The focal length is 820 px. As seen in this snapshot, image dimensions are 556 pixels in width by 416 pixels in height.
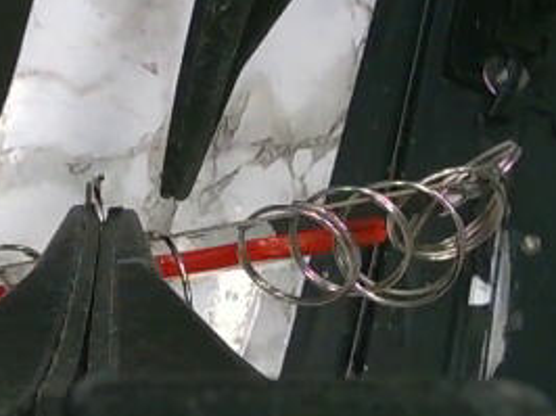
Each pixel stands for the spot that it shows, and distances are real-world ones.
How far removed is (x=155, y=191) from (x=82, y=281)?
0.299m

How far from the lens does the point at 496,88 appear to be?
1.614 ft

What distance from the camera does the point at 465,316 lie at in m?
0.442

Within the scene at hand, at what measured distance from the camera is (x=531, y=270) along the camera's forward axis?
1.514 ft

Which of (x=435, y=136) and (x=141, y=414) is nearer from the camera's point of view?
(x=141, y=414)

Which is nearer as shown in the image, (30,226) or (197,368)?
(197,368)

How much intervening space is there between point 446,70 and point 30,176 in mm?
249

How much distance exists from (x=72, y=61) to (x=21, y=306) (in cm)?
33.4

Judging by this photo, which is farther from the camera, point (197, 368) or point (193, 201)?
point (193, 201)

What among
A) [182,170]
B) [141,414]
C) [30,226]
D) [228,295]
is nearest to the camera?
[141,414]

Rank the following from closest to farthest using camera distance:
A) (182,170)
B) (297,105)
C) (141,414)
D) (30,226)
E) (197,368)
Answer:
(141,414)
(197,368)
(182,170)
(30,226)
(297,105)

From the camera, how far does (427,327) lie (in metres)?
0.433

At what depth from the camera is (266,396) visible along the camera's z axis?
3.5 centimetres

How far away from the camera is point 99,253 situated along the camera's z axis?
118 mm

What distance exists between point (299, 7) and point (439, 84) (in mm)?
92

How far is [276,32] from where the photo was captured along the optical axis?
460 mm

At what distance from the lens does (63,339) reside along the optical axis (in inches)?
3.40

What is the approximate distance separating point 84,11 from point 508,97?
0.806ft

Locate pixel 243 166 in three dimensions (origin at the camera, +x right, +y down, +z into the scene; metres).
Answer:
(-0.019, -0.022, 0.425)

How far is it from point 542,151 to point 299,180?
0.150 metres

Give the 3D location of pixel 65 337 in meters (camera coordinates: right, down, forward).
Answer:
(-0.023, 0.014, 0.087)

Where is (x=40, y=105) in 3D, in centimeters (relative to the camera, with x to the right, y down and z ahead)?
(-11.8, -5.1, 39.5)

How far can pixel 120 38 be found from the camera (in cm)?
42.3
